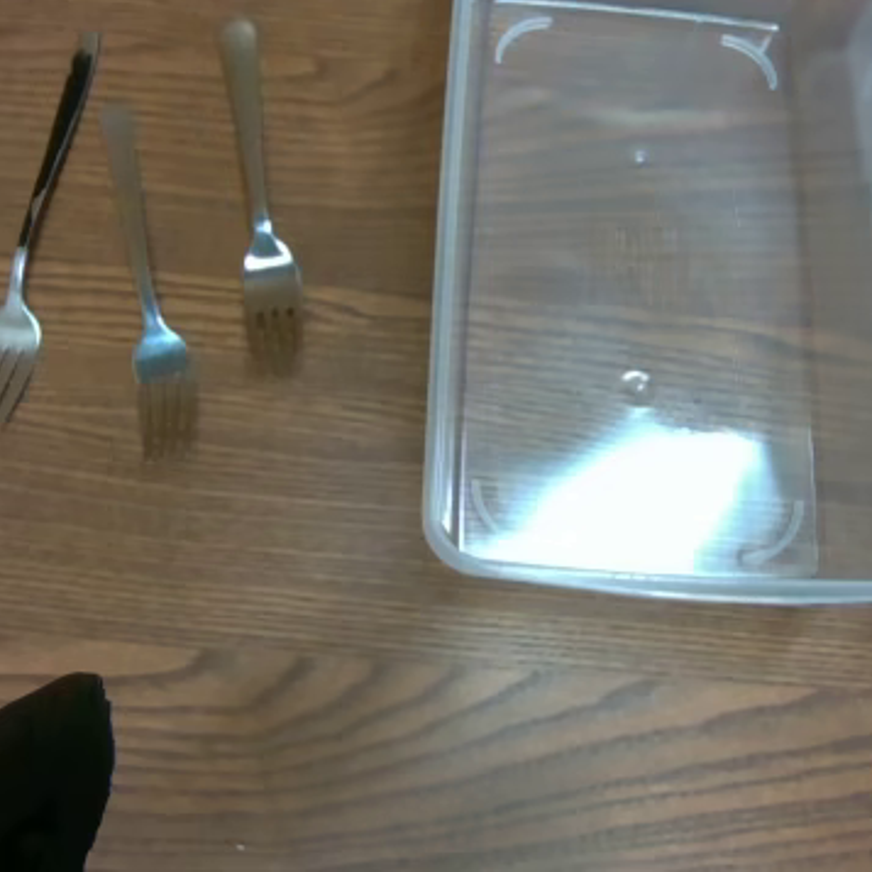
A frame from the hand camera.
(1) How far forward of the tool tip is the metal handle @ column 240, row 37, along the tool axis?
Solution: roughly 364 millimetres
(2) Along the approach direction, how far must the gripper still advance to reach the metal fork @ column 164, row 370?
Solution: roughly 246 millimetres
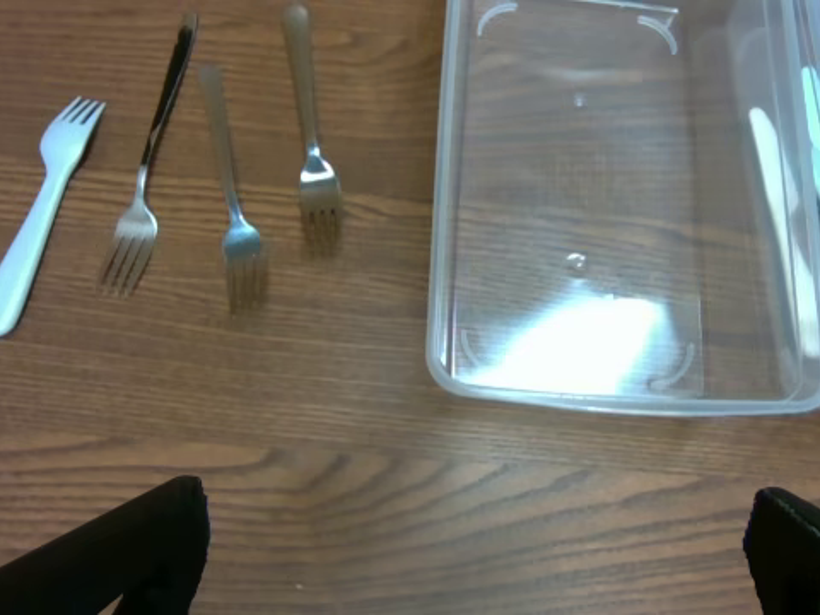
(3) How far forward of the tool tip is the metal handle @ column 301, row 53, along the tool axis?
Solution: roughly 344 millimetres
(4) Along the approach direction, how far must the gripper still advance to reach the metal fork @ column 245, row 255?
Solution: roughly 246 millimetres
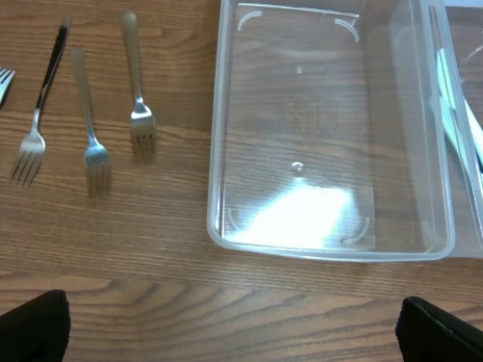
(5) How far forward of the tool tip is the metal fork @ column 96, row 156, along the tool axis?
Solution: roughly 250 millimetres
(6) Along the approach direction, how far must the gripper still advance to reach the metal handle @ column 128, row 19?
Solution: roughly 366 millimetres
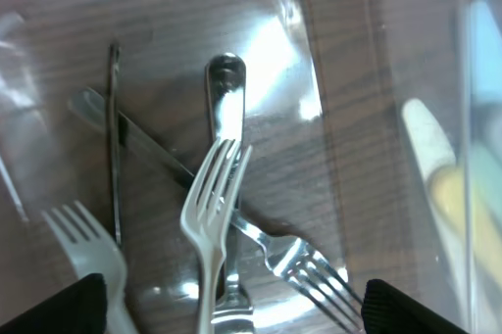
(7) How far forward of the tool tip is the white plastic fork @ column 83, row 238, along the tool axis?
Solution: roughly 65 millimetres
